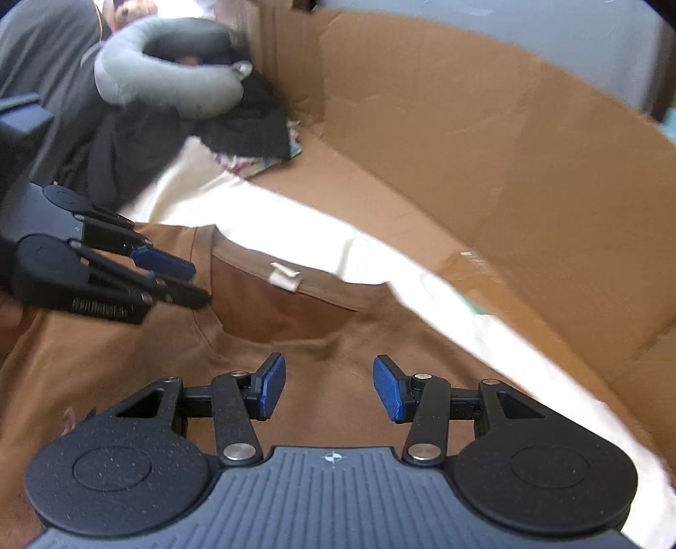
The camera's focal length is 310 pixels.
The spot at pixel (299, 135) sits 454 millimetres from the camera.
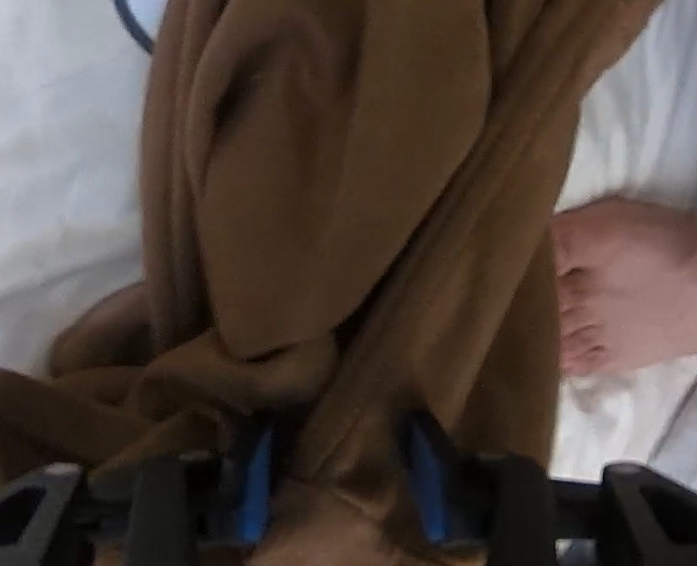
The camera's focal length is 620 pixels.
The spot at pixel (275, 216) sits 146 millimetres from the camera.
